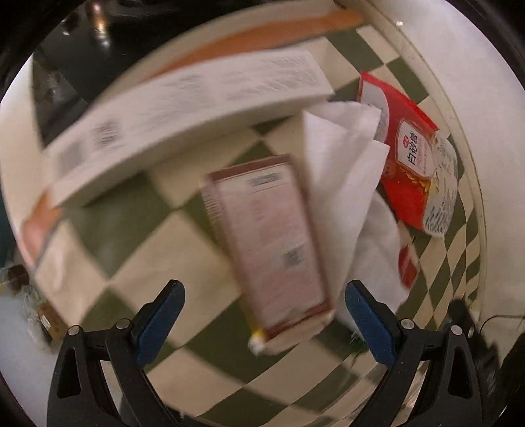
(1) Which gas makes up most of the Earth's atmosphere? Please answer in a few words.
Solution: Nitrogen
(2) I want to know how far the pinkish carton located at (269, 243) is from the camera.
Solution: 11.5 cm
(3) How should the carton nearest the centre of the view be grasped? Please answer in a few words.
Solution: Gently by its sides, without crushing
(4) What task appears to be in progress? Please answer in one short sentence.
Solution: The gripper appears to be approaching a group of discarded-looking items, possibly to pick one up.
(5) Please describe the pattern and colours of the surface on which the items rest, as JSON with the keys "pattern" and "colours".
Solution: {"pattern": "checkered", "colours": ["dark green", "cream"]}
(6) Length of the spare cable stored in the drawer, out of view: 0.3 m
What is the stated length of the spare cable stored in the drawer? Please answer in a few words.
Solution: 0.3 m
(7) Planning a pinch grasp: is the pinkish carton located at (269, 243) narrower than the 3 cm finger gap? True or false?
Solution: false
